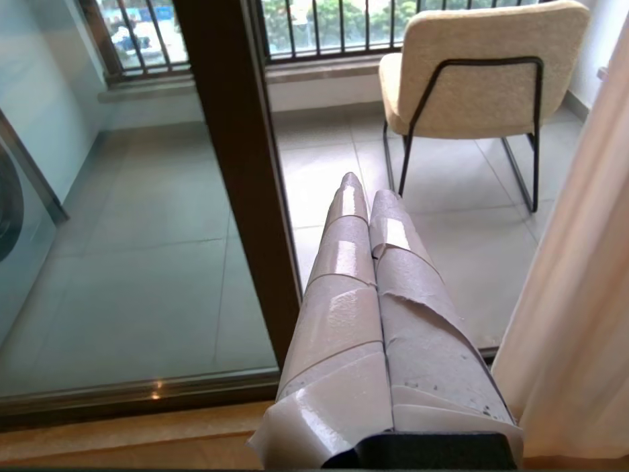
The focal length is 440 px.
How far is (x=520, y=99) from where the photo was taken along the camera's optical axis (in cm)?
140.4

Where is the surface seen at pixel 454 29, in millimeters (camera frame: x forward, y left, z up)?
(1231, -395, 584)

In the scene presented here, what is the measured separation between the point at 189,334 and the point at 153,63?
2.088ft

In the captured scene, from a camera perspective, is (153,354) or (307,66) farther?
(307,66)

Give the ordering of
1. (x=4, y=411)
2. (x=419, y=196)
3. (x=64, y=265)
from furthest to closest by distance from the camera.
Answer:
(x=419, y=196)
(x=4, y=411)
(x=64, y=265)

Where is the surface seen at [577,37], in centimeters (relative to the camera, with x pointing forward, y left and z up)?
(123.9, -76.1, 57.3)

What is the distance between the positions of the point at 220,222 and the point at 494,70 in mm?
1020

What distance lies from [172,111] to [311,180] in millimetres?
1335

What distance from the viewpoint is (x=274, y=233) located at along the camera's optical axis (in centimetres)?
78.5

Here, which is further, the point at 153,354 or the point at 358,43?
the point at 358,43

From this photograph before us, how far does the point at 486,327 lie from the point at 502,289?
174 millimetres

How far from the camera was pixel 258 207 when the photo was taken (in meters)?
0.741

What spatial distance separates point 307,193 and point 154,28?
1357 mm

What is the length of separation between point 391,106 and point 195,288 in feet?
3.456

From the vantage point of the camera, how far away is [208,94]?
602mm

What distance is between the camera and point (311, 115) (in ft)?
7.607

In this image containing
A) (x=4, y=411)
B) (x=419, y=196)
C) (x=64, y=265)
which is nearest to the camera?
(x=64, y=265)

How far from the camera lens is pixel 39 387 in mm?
1138

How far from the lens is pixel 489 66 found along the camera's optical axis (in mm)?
1308

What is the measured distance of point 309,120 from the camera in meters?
2.295

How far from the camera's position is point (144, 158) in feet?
2.241

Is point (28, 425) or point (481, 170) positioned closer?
point (28, 425)

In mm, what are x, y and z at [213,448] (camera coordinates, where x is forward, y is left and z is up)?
(1132, 265, -556)
